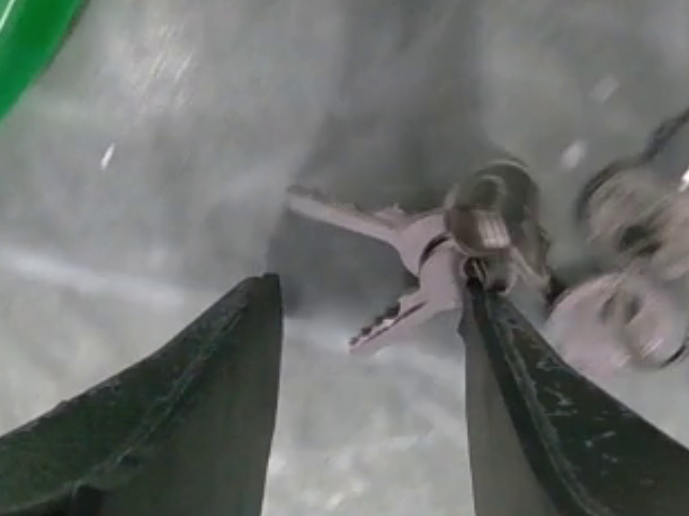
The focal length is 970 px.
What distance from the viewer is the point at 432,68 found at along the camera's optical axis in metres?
0.13

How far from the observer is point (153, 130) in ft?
0.47

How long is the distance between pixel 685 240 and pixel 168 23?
0.08 m

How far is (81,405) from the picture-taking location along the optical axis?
3.83 inches

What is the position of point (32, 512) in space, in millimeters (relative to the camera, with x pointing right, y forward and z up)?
(-19, 63, -16)

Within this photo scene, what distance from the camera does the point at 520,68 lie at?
0.421 ft

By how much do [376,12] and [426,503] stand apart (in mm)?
94

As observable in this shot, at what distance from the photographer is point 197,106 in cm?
13.9

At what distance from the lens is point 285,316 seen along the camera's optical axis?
15.9 centimetres

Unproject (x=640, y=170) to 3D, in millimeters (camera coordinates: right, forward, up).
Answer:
(42, 134, 12)

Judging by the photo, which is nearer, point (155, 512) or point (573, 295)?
point (155, 512)

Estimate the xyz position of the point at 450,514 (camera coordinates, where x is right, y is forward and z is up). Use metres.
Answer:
(0.020, 0.180, -0.047)

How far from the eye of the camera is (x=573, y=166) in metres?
0.14

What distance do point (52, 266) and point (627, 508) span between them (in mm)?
115

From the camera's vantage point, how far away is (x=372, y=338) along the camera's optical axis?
0.16 meters

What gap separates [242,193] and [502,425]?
0.209ft

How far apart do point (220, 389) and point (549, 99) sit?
2.35 inches

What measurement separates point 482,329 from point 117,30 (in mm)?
64

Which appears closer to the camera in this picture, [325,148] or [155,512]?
[155,512]

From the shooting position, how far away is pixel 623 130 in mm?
131

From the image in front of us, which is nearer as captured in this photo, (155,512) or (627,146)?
(155,512)
